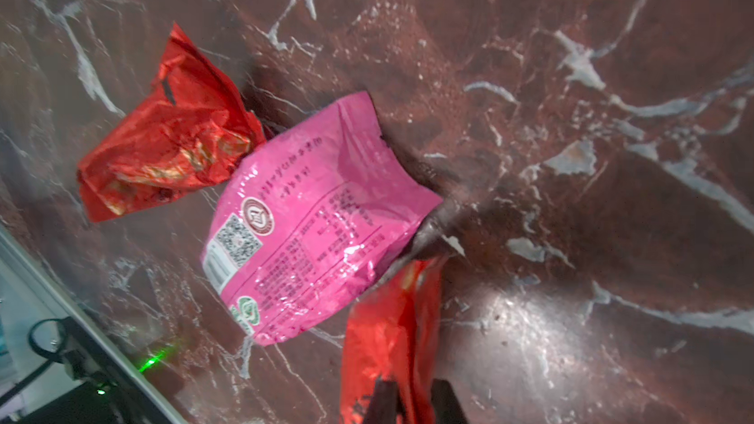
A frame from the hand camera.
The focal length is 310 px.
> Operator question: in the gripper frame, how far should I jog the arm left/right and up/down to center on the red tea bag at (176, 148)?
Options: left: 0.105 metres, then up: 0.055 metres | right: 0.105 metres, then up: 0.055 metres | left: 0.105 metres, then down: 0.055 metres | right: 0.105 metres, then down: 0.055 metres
left: 0.105 metres, then up: 0.055 metres
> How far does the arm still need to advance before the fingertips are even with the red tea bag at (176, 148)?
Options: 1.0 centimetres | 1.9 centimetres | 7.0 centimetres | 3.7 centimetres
7.0 centimetres
